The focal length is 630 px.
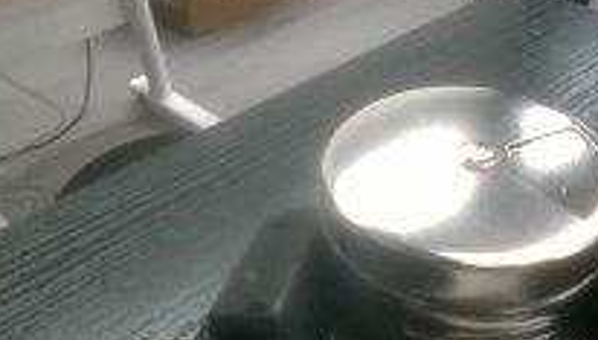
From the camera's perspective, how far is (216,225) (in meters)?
0.196

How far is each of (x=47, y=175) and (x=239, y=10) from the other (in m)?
0.954

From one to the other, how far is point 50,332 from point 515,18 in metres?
0.234

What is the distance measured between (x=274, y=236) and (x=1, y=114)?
2141mm

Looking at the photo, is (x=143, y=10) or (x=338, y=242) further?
(x=143, y=10)

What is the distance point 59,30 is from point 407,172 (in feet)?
5.631

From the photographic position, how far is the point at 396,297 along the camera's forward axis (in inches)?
2.68

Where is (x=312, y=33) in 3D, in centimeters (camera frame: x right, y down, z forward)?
(5.6, -47.2, 228.4)

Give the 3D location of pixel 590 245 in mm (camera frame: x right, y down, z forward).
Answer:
(32, 8, 65)

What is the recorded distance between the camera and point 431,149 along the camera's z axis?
0.079 meters

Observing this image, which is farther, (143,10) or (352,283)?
(143,10)

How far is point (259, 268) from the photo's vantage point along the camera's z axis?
80 mm

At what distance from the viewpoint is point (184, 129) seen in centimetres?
188.9

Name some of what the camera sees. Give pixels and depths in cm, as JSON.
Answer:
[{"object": "shaker", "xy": [463, 248], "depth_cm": 6.3}]

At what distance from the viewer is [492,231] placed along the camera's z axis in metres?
0.065

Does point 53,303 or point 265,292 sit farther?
point 53,303

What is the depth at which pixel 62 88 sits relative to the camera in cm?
213.3

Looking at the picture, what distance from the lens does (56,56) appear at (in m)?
2.288
